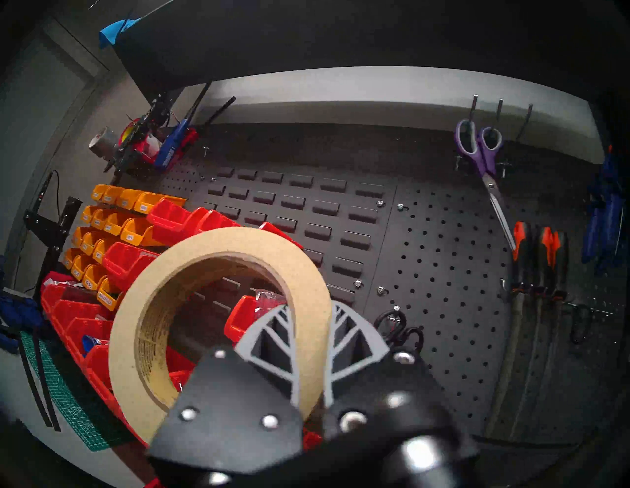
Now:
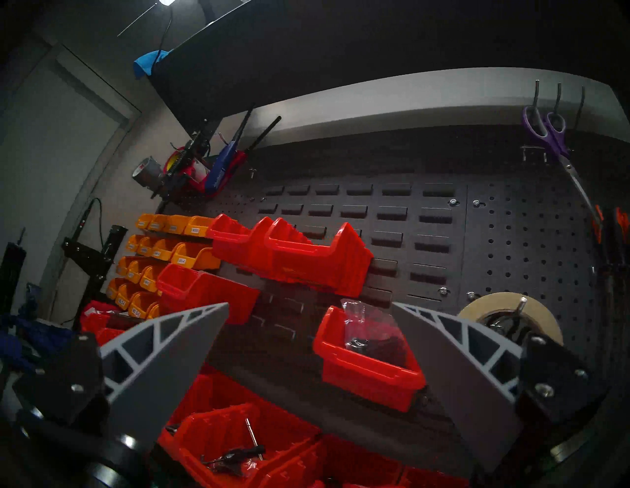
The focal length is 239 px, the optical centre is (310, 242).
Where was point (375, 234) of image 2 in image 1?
[308, 226]
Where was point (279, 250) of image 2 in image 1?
hidden
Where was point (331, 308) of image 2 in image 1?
[244, 297]
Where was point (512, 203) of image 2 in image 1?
[434, 210]
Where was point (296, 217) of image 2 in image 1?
[241, 201]
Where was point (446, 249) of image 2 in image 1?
[366, 247]
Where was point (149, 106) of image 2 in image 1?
[116, 67]
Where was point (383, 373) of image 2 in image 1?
hidden
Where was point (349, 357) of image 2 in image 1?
hidden
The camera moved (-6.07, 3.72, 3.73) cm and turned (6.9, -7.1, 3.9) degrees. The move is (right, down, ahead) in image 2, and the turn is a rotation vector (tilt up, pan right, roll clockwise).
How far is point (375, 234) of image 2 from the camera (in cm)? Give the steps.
Match in image 1: (308, 226)
Lens distortion: small
With the camera's turn undone = (308, 226) rotated by (-6.9, 7.1, -3.9) degrees = (338, 254)
Shift in x = 338 - 375 = -37 px
Pixels from centre = 338 - 310 = 28 px
Depth = (focal length * move right - pixels from centre * move ahead) / shift = (239 * (-6.07) - 28 * 3.73) / (-37) = (-1450.73 - 104.44) / (-37) = -1555.17 / (-37) = 42.0 cm
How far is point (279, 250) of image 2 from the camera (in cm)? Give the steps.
Match in image 1: hidden, so can't triangulate
Depth by eye ≈ 29.0 cm
